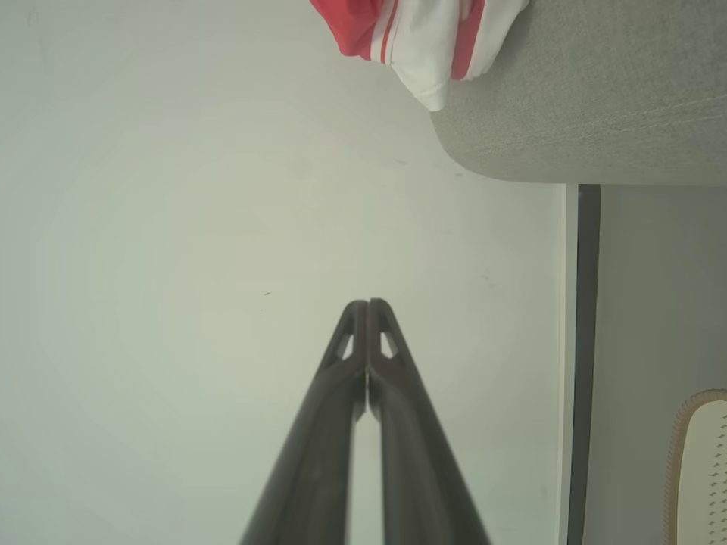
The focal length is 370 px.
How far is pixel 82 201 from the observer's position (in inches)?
22.64

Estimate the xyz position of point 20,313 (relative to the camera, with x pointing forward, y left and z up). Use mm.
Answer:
(589, 545, -65)

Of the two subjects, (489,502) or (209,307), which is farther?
(489,502)

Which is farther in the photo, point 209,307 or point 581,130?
point 209,307

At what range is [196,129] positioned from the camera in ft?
1.884

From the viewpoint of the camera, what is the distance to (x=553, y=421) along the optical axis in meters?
0.742

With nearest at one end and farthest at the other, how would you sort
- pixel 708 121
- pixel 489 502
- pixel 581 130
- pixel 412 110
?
pixel 708 121, pixel 581 130, pixel 412 110, pixel 489 502

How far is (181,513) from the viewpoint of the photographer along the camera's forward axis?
2.268 ft

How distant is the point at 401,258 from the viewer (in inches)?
25.40

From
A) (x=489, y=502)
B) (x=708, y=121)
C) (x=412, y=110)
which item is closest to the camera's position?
(x=708, y=121)

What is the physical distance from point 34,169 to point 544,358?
3.019 ft

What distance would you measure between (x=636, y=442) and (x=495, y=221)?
1.486 ft

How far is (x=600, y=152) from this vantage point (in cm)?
23.5

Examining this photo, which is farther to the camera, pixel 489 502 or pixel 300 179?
pixel 489 502

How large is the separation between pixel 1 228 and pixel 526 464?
1.045m

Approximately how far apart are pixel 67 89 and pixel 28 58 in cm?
6.5

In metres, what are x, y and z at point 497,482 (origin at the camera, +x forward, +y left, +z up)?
(0.759, -0.295, -0.461)

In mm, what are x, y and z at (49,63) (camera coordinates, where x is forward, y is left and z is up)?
(536, 441, 294)

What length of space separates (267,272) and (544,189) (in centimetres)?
49.7

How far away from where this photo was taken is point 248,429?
2.216ft

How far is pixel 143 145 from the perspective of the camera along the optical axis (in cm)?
57.1

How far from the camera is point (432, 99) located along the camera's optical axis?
10.89 inches

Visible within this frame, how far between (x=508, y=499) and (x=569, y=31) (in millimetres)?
888
